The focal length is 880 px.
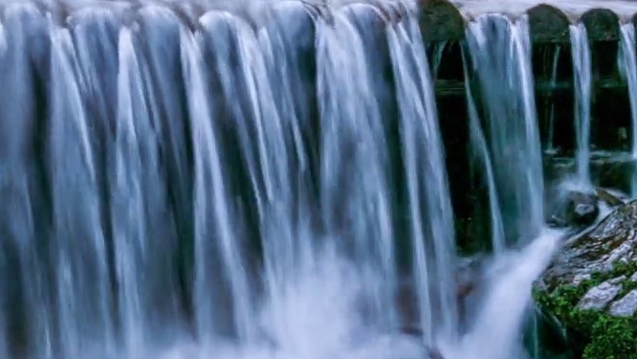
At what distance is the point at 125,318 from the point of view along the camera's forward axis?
13.0 feet

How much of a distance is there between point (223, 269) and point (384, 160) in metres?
1.01

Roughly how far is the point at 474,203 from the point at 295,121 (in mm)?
1058

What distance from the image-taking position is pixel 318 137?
448 centimetres

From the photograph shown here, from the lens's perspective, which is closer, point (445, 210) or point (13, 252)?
point (13, 252)

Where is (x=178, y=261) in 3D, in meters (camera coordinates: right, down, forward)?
(-0.66, 0.38, 4.10)

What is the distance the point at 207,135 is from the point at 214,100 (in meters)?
0.18

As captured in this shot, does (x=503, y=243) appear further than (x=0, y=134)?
Yes

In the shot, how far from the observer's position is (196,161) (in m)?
4.22

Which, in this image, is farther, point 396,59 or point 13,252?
point 396,59

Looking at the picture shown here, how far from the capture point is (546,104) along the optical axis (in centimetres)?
486

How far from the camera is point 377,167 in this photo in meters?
4.50

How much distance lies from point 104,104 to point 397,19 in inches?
62.6

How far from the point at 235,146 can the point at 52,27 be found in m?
1.04

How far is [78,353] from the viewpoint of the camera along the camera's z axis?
387 cm

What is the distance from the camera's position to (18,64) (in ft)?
13.1

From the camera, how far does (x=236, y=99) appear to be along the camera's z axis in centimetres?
434

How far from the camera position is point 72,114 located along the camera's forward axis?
403 cm

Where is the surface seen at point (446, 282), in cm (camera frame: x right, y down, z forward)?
(63, 51, 445)

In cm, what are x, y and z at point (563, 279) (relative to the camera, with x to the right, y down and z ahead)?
(103, 42, 381)

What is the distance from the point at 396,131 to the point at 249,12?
0.97m
